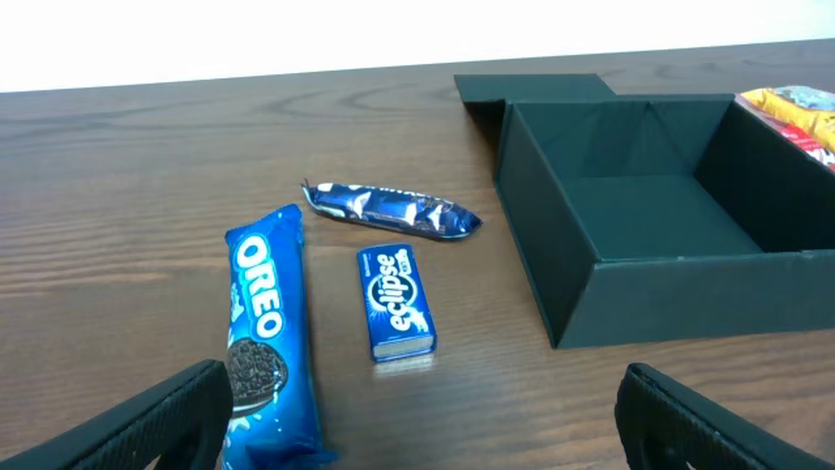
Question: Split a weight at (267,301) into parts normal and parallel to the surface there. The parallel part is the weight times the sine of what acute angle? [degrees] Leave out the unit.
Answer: 5

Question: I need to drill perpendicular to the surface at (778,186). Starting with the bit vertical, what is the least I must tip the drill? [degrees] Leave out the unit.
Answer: 90

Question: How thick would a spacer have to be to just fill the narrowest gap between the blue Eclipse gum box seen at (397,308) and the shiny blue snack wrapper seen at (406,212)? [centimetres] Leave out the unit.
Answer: 2.8

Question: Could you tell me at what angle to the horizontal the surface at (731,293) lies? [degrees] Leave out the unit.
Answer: 86

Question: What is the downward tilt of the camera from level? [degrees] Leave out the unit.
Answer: 43

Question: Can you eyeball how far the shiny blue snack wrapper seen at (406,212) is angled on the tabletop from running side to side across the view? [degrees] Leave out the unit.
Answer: 15

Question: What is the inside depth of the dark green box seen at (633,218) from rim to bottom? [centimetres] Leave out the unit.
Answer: 7.9

